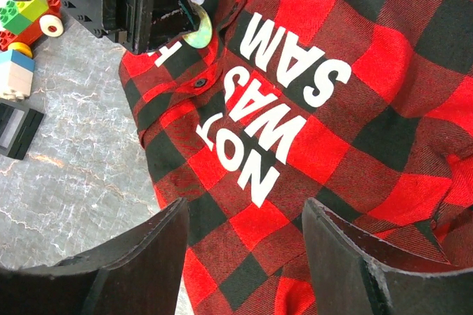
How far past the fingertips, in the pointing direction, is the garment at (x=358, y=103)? 7.3 cm
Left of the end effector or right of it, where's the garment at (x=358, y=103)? right
